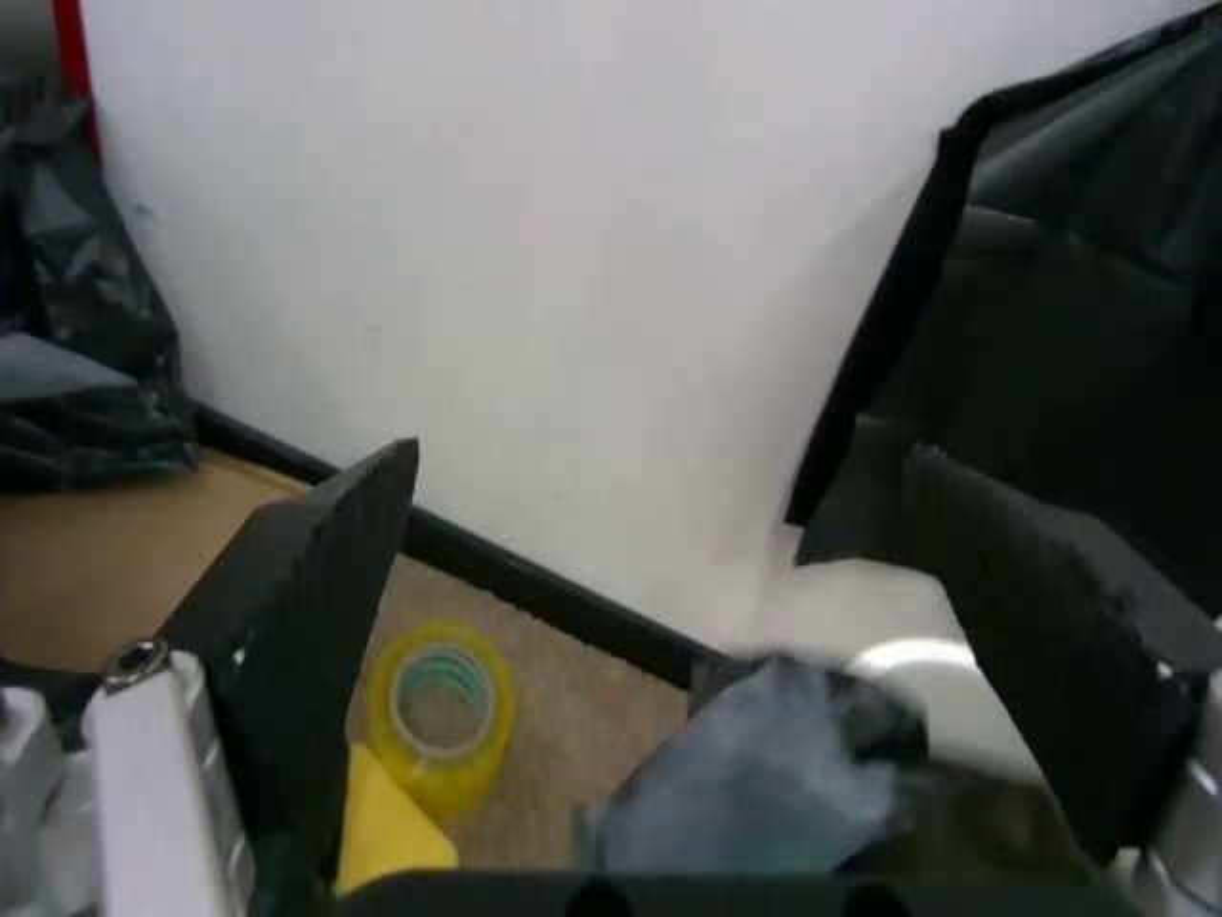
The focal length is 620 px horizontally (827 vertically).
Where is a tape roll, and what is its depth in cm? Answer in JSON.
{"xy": [443, 765], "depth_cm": 49.5}
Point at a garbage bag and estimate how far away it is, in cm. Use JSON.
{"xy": [96, 409], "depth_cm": 49.3}
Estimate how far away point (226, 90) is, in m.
0.48
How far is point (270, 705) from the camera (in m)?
0.08
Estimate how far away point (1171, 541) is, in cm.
43.9
